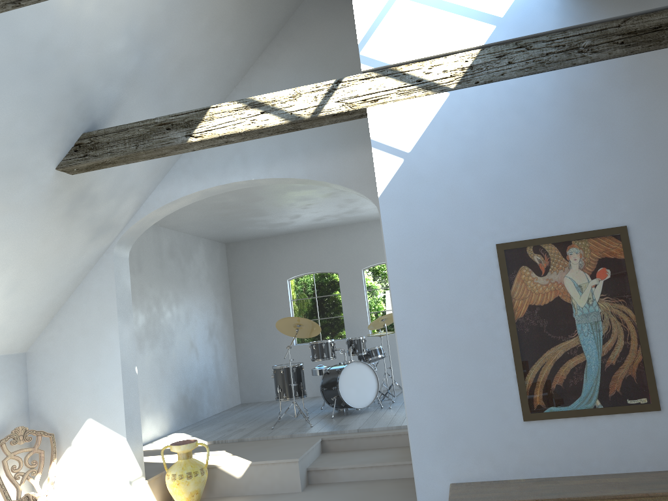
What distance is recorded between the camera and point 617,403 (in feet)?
10.7

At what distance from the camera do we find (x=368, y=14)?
12.5 feet

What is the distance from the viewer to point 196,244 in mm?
9638

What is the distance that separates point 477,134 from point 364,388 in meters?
4.93

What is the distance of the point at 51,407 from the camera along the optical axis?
18.0ft

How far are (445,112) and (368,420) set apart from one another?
4563 mm

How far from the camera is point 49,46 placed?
3541mm

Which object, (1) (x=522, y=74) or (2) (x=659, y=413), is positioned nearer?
(2) (x=659, y=413)

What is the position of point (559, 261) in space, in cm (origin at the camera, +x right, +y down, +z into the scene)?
(133, 6, 341)

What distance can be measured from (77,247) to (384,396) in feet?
15.8

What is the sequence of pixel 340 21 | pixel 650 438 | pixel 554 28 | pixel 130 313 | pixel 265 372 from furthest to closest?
1. pixel 265 372
2. pixel 130 313
3. pixel 340 21
4. pixel 554 28
5. pixel 650 438

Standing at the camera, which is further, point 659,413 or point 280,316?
point 280,316

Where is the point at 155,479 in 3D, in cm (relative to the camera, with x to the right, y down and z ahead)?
(-175, 224, 566)

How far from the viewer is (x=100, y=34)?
12.4 ft

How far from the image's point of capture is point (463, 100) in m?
3.63

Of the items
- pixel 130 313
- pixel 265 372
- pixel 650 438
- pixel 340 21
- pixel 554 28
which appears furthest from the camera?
pixel 265 372

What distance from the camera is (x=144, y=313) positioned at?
25.5 ft

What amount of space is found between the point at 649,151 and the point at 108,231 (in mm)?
4412

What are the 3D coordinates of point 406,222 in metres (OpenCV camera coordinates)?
(0.45, -0.18, 3.64)

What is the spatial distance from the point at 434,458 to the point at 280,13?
393 cm

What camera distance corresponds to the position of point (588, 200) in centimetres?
340

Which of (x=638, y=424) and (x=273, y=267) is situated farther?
(x=273, y=267)

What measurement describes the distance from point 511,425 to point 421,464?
1.90 feet
